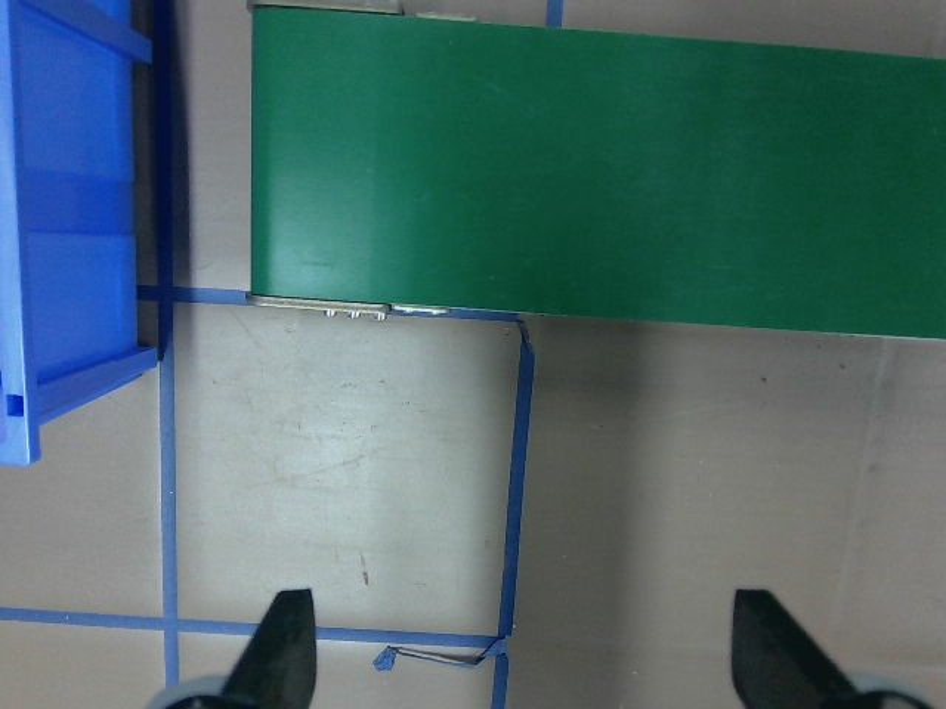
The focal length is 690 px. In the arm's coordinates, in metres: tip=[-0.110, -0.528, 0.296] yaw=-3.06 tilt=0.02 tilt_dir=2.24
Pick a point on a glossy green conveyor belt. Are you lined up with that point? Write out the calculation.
Glossy green conveyor belt: pixel (445, 163)
Where the gripper would land: (492, 382)
Error right in the image ~ -0.025 m
Error up in the image ~ 0.134 m
Image right, in the arm's axes = (cos(yaw), sin(yaw)) = (cos(-3.06), sin(-3.06)) = (-0.997, -0.082)
Image up, in the arm's axes = (-sin(yaw), cos(yaw)) = (0.082, -0.997)
Move = error right * image right + error up * image up = -0.025 * (-0.997, -0.082) + 0.134 * (0.082, -0.997) = (0.036, -0.132) m
New position = tip + move = (-0.110, -0.528) + (0.036, -0.132) = (-0.074, -0.660) m
Length of the move = sqrt(0.036**2 + (-0.132)**2) = 0.137 m
Lined up (within 0.02 m)? 0.137 >= 0.02, so no
